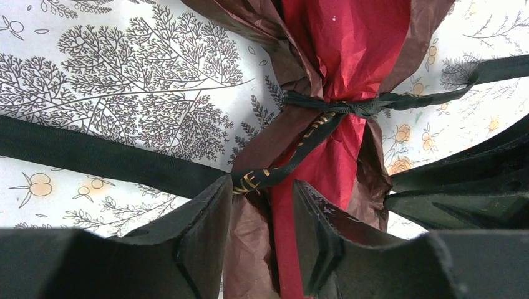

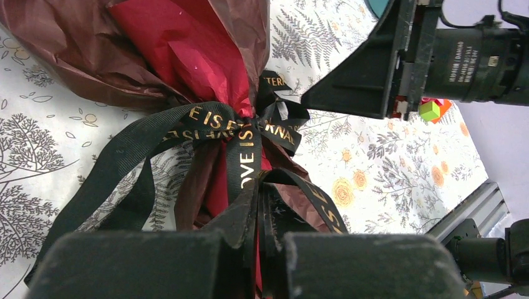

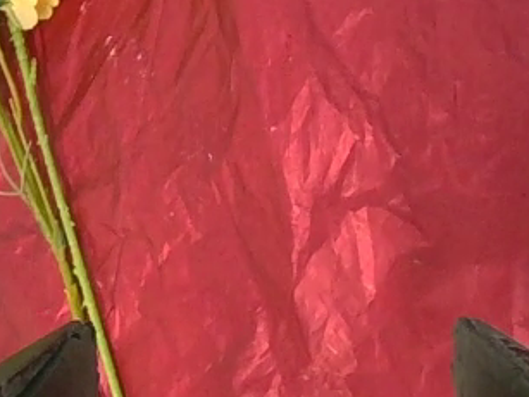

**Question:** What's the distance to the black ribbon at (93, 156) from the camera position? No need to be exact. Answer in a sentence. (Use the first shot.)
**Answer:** It's 7 inches away.

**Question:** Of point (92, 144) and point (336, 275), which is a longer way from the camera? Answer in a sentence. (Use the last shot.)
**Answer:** The more distant is point (92, 144).

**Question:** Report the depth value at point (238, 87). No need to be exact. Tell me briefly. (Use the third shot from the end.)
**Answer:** 8 inches or so.

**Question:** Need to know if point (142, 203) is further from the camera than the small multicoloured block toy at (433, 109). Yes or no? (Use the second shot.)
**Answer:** no

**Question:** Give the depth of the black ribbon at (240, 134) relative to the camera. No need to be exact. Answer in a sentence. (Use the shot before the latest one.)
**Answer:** The depth is 7 inches.

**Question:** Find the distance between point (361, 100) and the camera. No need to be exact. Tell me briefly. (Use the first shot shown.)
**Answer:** Around 6 inches.

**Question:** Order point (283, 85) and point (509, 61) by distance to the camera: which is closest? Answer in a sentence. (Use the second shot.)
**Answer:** Point (509, 61) is closer to the camera.

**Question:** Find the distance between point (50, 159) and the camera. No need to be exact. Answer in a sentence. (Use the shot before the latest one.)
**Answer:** It's 7 inches away.

